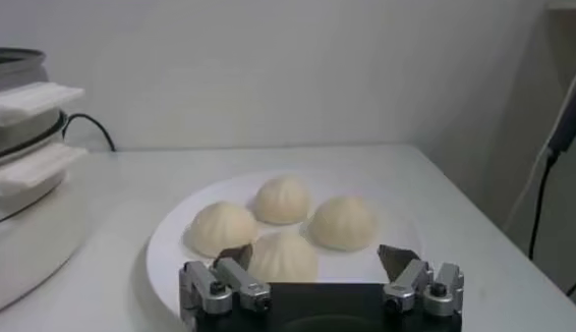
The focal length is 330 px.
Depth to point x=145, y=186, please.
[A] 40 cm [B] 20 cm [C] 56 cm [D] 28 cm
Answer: C
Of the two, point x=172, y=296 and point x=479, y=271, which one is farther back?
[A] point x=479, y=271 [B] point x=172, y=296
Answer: A
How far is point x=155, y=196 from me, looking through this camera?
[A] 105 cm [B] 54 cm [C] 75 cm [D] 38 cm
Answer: B
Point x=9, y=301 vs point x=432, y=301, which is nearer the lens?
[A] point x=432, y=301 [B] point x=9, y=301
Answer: A
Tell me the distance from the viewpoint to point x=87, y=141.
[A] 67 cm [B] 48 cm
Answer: A
